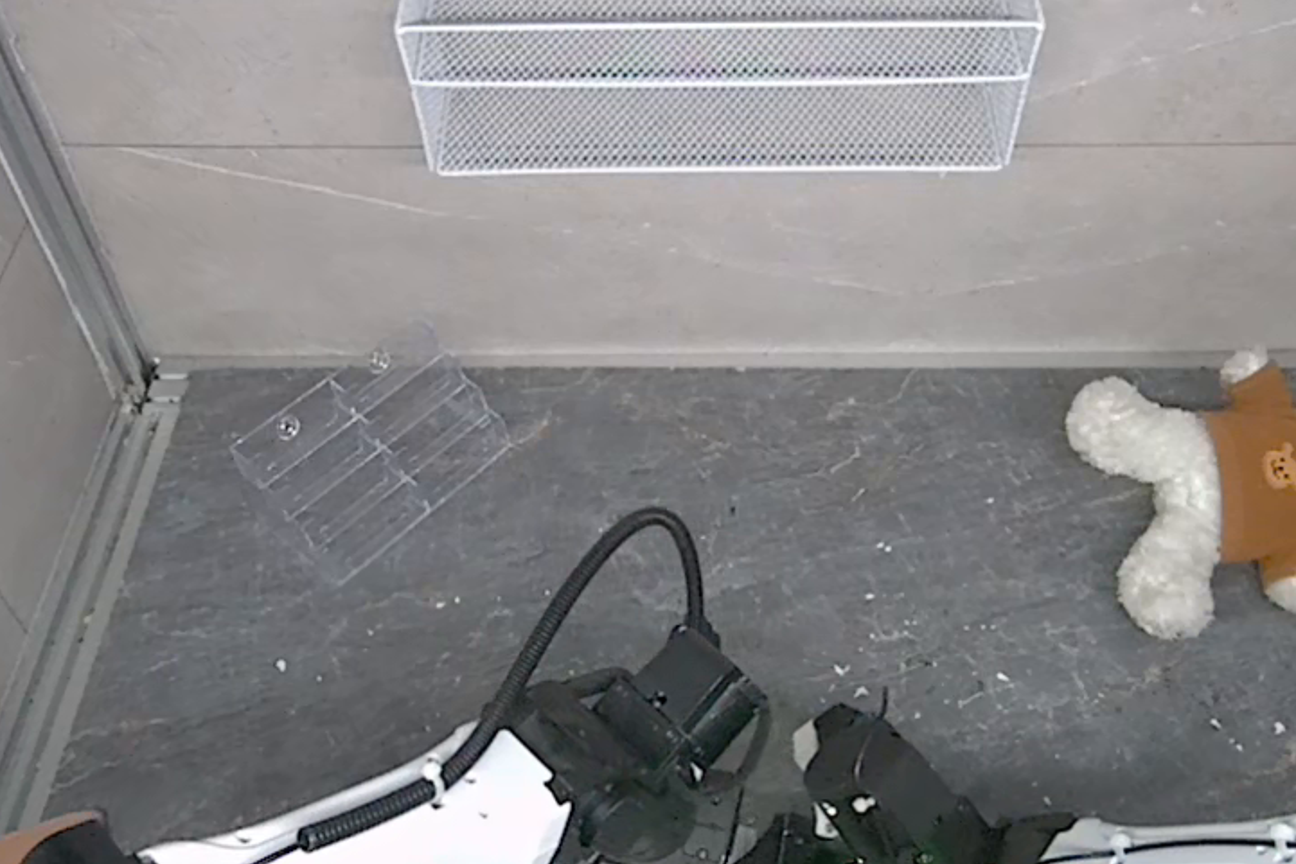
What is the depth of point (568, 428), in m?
1.189
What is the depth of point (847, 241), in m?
1.168
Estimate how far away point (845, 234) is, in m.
1.158
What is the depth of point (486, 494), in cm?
114.4
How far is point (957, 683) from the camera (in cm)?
101.5
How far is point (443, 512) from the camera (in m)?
1.125
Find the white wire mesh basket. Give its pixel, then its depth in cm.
(502, 76), 89.8 cm
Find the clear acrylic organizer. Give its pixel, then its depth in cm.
(356, 466), 110.2 cm
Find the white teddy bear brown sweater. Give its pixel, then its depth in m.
(1266, 482), 1.043 m
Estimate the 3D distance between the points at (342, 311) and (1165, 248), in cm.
75.3
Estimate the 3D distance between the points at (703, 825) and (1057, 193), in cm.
64.5
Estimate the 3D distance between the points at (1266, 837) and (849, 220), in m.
0.722
